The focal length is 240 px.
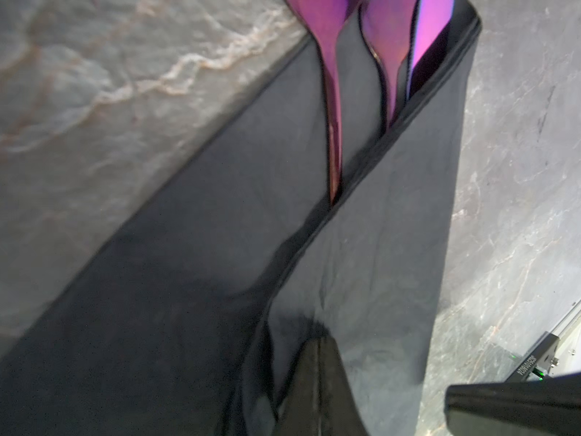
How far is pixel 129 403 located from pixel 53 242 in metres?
0.042

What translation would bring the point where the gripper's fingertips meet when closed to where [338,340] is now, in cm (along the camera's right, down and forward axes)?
(1.1, -0.4, 0.2)

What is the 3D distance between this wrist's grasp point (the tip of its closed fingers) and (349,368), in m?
0.022

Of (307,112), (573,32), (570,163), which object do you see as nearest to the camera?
(307,112)

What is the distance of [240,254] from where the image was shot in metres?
0.072

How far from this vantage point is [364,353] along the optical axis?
0.347 ft

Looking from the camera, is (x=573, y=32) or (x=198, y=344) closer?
(x=198, y=344)

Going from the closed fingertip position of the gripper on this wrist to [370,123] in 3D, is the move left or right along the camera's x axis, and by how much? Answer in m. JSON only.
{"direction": "right", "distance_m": 0.019}

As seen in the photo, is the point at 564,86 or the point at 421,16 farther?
the point at 564,86

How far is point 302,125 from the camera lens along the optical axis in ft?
0.234

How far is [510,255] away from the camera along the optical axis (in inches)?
6.85

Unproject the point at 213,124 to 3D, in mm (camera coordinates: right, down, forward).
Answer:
(-19, -22, 64)

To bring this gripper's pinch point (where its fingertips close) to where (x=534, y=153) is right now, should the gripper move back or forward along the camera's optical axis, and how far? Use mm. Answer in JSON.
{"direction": "forward", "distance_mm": 60}

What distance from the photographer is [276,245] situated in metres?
0.076

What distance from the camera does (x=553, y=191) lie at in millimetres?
188

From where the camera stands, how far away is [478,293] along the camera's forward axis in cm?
16.2

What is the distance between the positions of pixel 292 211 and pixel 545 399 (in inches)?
4.39

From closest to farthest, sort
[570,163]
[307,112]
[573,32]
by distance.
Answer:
[307,112] < [573,32] < [570,163]

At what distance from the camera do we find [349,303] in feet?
0.308

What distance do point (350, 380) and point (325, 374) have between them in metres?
0.042

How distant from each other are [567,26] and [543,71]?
34 millimetres

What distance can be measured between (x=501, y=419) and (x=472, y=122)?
4.69 inches

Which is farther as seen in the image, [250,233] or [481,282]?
[481,282]

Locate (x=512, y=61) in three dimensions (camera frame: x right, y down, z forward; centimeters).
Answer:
(11.8, -7.8, 11.7)

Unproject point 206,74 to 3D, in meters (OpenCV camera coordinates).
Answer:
(-0.020, -0.032, 0.061)

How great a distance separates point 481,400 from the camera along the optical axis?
0.298 ft
